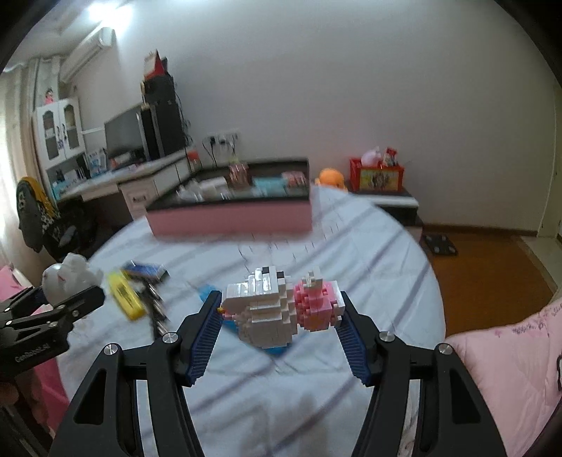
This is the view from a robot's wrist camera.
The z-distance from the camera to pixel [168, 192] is 0.389 m.
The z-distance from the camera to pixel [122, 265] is 0.276 m.
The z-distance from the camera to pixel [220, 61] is 1.044 m.
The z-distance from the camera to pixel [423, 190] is 1.327 m.
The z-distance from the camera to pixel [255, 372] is 0.143 m.
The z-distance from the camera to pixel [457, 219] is 1.372 m.
